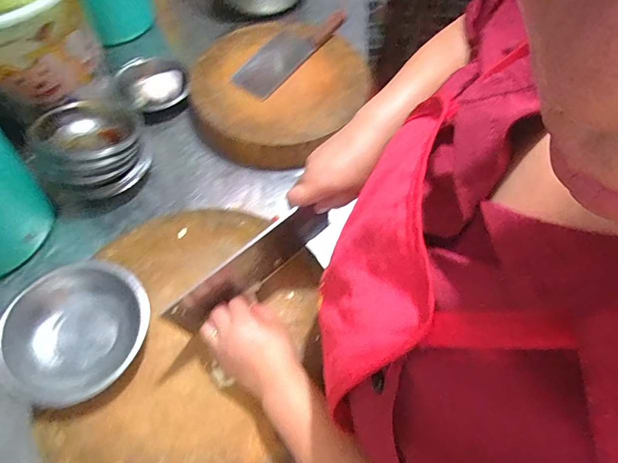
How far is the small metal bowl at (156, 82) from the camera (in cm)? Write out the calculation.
Endpoints: (116, 85), (188, 85)
Real span ≈ 15.8 cm
Span in the image = 188 - 116 = 72 px
Focal length ≈ 380 px
Distance = focal length * real span / span in the image = 380 * 15.8 / 72 = 83.4 cm
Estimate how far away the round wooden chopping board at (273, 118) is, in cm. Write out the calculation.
Endpoints: (189, 92), (370, 92)
Real span ≈ 38.6 cm
Span in the image = 370 - 189 = 181 px
Distance = focal length * real span / span in the image = 380 * 38.6 / 181 = 81.0 cm
